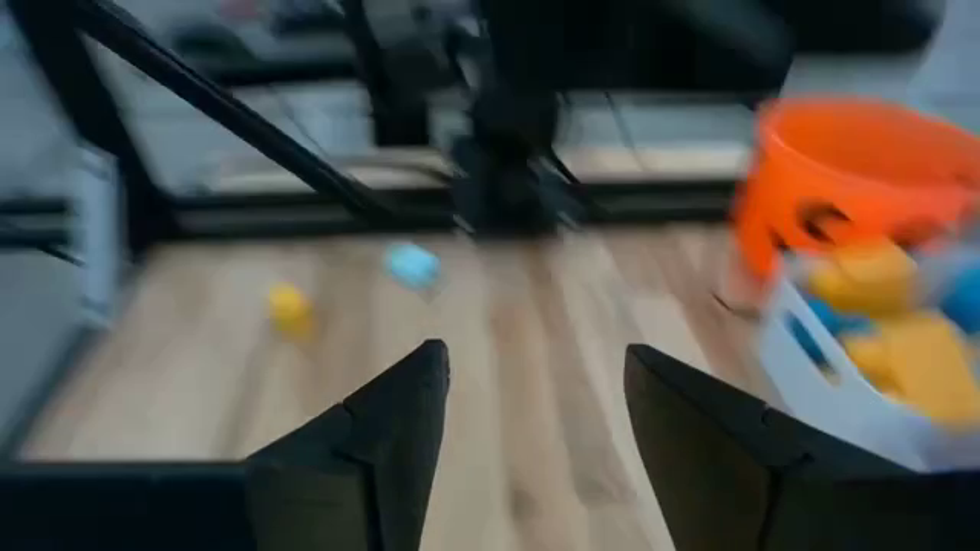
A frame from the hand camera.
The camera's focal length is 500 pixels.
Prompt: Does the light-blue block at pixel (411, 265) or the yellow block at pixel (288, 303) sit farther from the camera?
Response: the light-blue block

